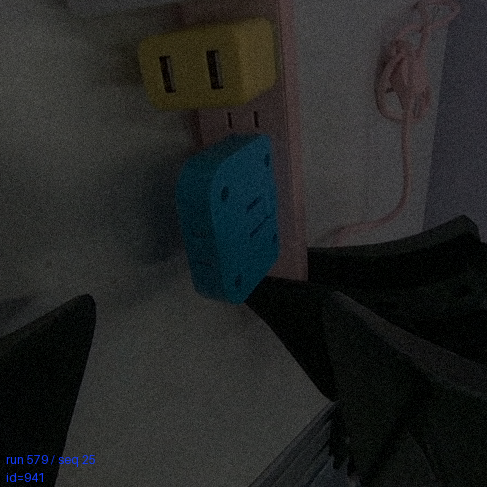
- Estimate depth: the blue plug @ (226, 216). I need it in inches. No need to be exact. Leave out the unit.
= 7
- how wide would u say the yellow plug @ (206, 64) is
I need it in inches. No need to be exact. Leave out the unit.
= 1
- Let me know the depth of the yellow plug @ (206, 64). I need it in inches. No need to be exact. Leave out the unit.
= 6
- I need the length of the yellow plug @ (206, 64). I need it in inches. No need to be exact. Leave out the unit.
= 2
